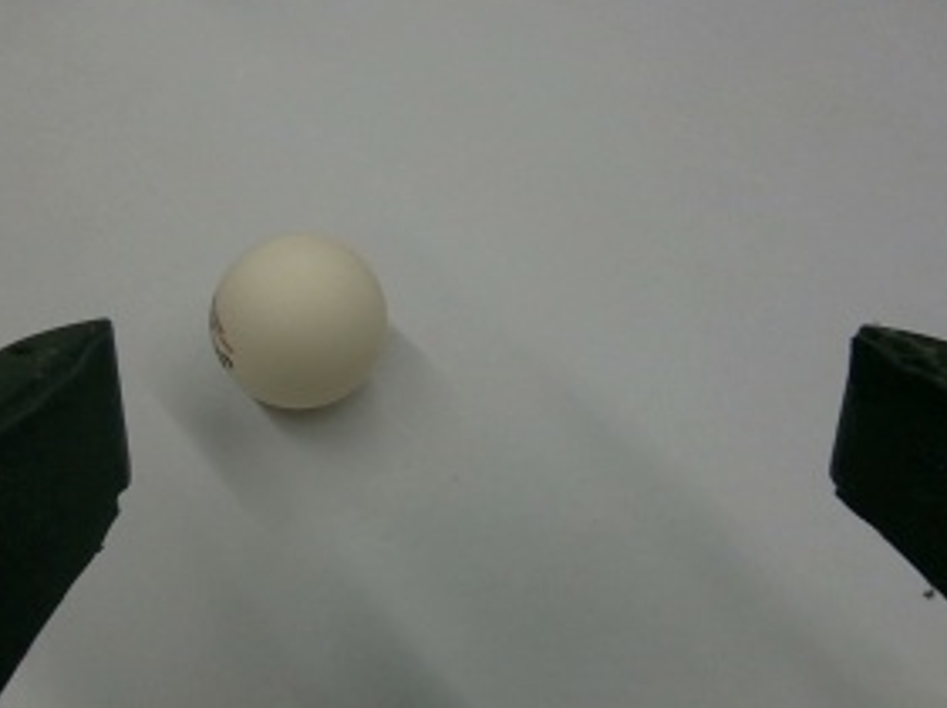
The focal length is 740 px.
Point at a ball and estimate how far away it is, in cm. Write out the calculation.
Position in the image: (301, 318)
Endpoints: (251, 249), (348, 395)
Span in the image = √((348 - 251)² + (395 - 249)²) = 175 px
True span ≈ 3.8 cm
Distance = focal length · true span / span in the image = 740 · 3.8 / 175 = 16.1 cm
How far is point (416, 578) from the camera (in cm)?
15.5
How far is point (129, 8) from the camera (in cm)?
27.2
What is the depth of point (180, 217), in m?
0.209
